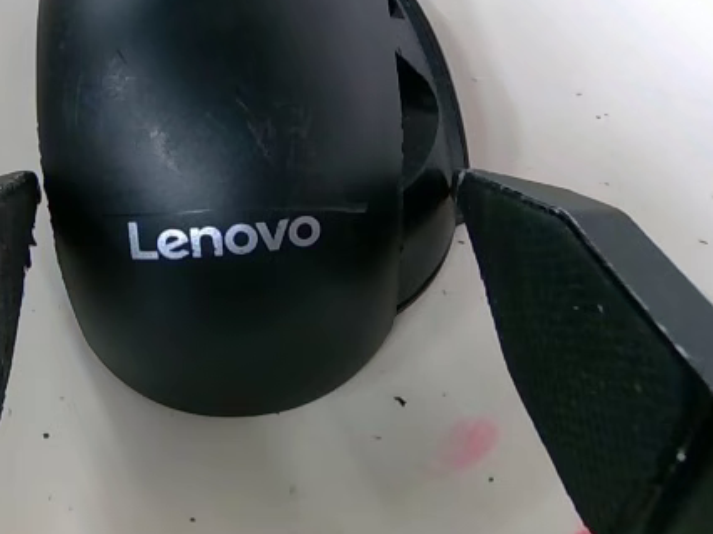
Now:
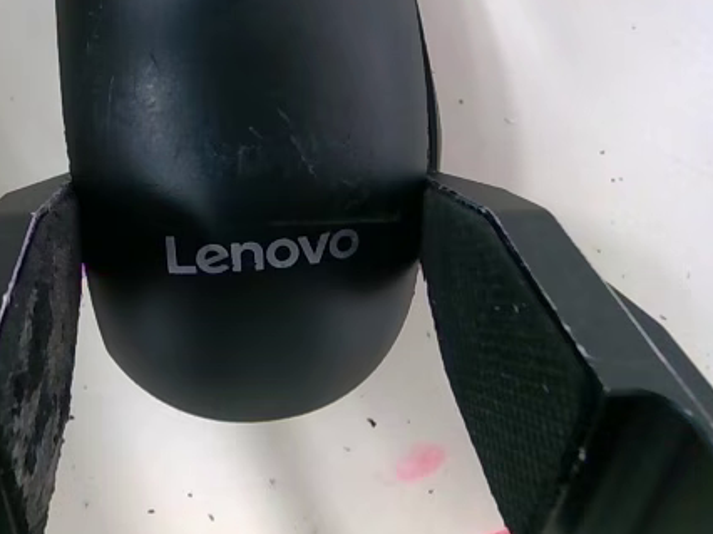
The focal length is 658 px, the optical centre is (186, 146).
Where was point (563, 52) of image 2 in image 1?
[510, 21]
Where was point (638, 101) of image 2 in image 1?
[596, 50]
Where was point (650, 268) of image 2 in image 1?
[666, 195]
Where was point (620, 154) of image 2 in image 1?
[595, 96]
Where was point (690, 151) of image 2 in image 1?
[665, 85]
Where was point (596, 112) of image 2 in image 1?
[559, 64]
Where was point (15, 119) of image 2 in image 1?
out of view
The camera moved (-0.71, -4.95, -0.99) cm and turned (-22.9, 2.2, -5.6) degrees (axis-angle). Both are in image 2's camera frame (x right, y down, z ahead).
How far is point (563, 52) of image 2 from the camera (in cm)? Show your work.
Same point in image 1: (510, 21)
Lens distortion: small
With the camera's turn undone = (510, 21) rotated by (22.9, -2.2, 5.6) degrees = (555, -246)
Disparity in y = -246 - 52 = -298 px
Pixels from centre = -246 - 146 = -392 px
Depth = (focal length * move down - pixels from centre * move ahead) / disparity = (658 * (-4.95) - (-392) * (-0.99)) / (-298) = (-3257.1 - 388.08) / (-298) = -3645.18 / (-298) = 12.2 cm
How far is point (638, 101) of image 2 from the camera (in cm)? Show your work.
Same point in image 1: (596, 50)
Lens distortion: small
With the camera's turn undone = (596, 50) rotated by (22.9, -2.2, 5.6) degrees = (637, -197)
Disparity in y = -197 - 101 = -298 px
Pixels from centre = -197 - 146 = -343 px
Depth = (focal length * move down - pixels from centre * move ahead) / disparity = (658 * (-4.95) - (-343) * (-0.99)) / (-298) = (-3257.1 - 339.57) / (-298) = -3596.67 / (-298) = 12.1 cm
